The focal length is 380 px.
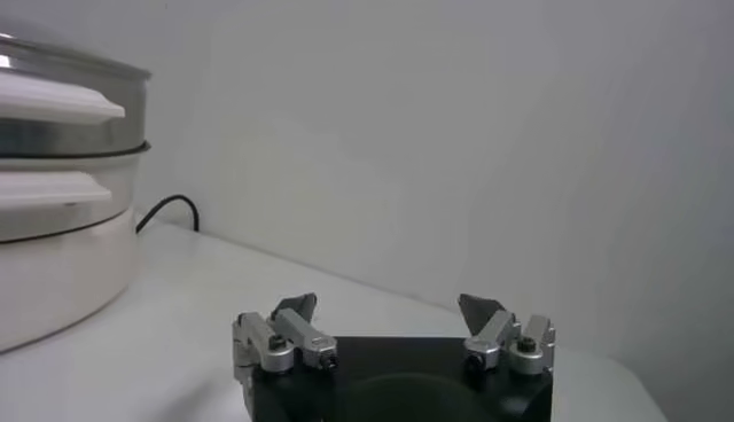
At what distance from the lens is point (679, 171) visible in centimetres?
40.1

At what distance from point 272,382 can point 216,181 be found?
1.607 feet

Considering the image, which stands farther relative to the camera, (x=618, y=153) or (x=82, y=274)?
(x=618, y=153)

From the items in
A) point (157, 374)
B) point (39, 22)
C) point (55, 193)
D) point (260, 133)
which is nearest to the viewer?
point (55, 193)

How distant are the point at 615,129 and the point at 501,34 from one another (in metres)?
0.164

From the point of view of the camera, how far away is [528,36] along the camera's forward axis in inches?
16.56

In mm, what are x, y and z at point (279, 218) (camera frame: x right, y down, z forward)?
(-135, 8, 550)

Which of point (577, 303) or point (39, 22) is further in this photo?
point (39, 22)

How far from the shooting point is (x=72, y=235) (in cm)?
28.9

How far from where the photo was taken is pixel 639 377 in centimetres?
44.8

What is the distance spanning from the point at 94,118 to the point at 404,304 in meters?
0.376

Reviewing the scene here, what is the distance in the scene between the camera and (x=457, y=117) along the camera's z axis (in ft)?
1.496

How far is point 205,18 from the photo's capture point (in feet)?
1.753

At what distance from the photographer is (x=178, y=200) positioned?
59.6 centimetres

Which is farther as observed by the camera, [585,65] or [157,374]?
[585,65]

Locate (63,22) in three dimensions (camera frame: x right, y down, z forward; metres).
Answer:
(-0.503, -0.311, 0.610)

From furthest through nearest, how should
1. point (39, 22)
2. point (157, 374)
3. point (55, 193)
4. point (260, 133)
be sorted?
1. point (39, 22)
2. point (260, 133)
3. point (157, 374)
4. point (55, 193)

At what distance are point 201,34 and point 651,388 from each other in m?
0.753

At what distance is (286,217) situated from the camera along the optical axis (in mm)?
545

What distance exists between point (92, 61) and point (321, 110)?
0.902ft

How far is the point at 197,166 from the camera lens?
0.576 m

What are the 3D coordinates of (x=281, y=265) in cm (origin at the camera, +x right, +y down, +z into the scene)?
(-12.6, 7.4, 52.8)

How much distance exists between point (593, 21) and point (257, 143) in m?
0.440
